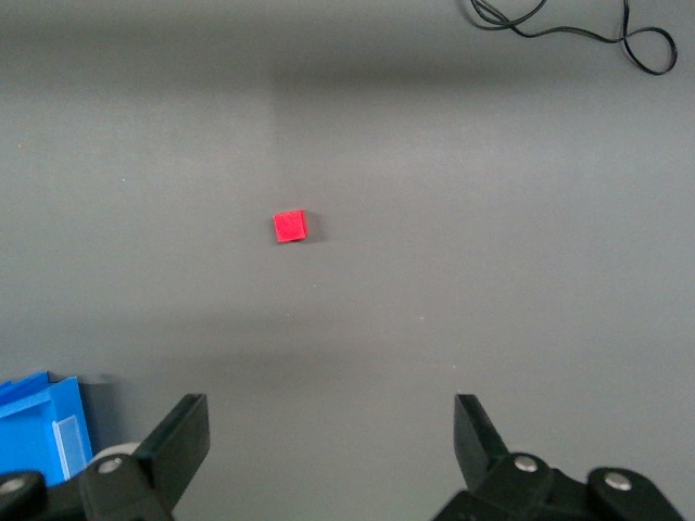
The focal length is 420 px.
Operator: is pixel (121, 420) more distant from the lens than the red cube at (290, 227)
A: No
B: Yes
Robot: B
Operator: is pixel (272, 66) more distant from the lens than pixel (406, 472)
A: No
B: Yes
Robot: A
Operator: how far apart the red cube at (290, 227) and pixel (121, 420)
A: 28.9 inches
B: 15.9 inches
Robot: B
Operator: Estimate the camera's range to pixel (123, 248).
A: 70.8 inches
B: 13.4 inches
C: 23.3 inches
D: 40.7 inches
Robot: C
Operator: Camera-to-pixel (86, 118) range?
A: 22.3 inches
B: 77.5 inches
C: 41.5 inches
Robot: A
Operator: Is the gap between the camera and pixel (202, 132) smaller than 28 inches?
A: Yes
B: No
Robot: A
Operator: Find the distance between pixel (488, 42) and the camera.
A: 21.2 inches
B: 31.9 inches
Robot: A
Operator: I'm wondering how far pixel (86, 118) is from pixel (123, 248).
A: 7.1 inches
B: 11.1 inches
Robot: A
